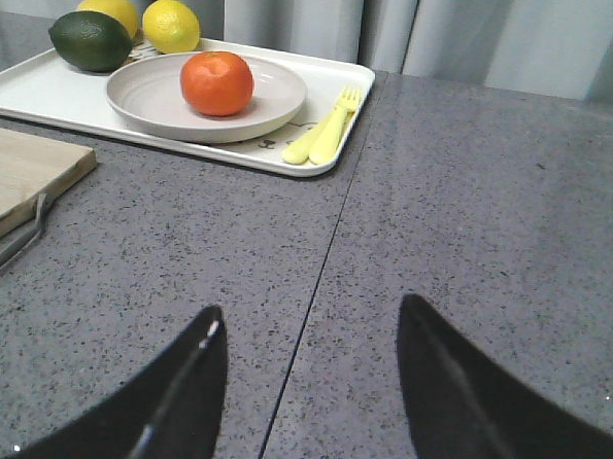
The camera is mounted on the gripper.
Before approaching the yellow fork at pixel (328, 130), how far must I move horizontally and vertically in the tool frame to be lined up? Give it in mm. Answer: right 18 and down 34
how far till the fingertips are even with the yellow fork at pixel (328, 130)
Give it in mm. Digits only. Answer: 374
